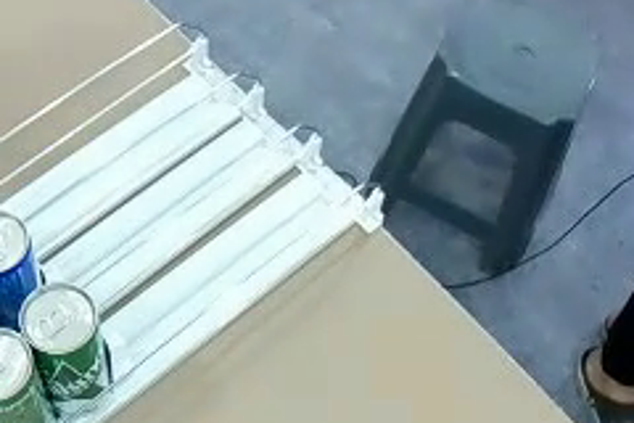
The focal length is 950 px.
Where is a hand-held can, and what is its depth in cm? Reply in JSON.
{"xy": [59, 318], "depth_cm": 61.5}
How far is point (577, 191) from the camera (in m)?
1.936
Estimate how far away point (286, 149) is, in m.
0.843
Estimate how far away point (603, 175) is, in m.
1.956
